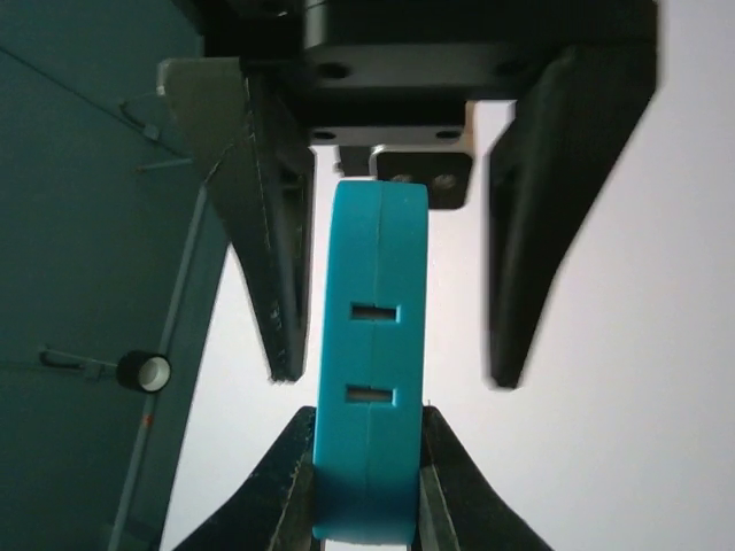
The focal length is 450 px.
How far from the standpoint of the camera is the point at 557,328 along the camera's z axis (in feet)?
1.77

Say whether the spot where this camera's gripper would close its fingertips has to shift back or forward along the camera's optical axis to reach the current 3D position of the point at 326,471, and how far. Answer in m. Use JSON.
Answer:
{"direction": "back", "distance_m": 0.026}

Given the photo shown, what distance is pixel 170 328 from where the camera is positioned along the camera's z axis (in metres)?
2.39

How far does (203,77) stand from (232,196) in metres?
0.03

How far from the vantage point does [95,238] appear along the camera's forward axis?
242.2 centimetres

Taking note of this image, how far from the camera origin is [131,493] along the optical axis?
1.84m

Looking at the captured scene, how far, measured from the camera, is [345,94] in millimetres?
110

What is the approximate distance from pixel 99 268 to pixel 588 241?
2541mm

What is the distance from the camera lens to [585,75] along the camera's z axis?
0.08m

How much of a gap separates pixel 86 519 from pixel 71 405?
0.61m

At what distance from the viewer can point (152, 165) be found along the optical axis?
2.70 metres

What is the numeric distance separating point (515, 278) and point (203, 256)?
303.8cm

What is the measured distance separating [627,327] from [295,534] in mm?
545

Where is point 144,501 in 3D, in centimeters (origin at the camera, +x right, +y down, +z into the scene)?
(-127.0, 132.4, 257.4)

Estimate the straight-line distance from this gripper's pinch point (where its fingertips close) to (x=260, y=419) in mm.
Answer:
661

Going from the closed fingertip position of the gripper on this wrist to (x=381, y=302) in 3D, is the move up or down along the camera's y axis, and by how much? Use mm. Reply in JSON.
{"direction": "up", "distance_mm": 29}

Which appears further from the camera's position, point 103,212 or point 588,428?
point 103,212

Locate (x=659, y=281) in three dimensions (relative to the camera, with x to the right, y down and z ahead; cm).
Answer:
(33.7, 1.1, 50.8)

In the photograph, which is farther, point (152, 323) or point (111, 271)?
point (152, 323)

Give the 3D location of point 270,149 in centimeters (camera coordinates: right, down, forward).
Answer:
(-2.1, -2.8, 10.2)

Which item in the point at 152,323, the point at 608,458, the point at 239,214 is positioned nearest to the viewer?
the point at 239,214

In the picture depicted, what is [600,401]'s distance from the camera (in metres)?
0.50

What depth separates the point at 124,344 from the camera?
2.52 m

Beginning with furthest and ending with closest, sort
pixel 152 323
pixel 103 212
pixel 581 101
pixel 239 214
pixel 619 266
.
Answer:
pixel 152 323 → pixel 103 212 → pixel 619 266 → pixel 239 214 → pixel 581 101

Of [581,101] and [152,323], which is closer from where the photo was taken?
[581,101]

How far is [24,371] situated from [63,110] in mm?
1329

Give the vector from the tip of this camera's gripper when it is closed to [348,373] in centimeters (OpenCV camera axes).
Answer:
(-0.3, -1.8, -2.4)
